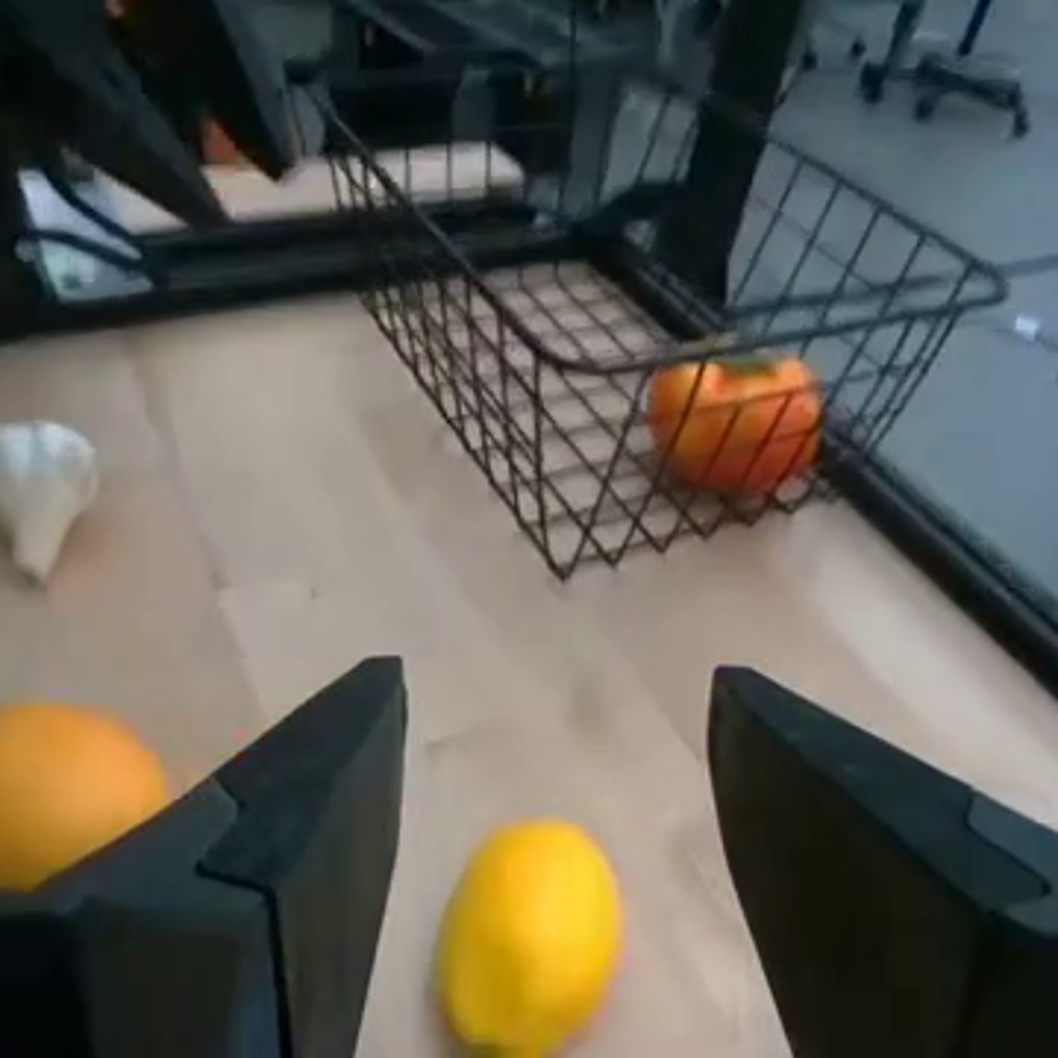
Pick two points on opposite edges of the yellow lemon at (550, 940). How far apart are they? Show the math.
Physical size ≈ 4.8 cm
Endpoints: (444, 923), (618, 952)
Apparent size = √((618 − 444)² + (952 − 923)²) = 176 px
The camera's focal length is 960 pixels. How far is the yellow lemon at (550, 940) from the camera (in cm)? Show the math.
Distance = focal length × physical size ÷ apparent size = 960 × 4.8 ÷ 176 = 26.2 cm
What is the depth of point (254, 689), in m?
0.35
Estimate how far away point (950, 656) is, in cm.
40.0
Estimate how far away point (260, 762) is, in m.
0.08
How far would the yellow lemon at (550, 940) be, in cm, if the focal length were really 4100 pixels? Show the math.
Distance = focal length × physical size ÷ apparent size = 4100 × 4.8 ÷ 176 = 111.8 cm
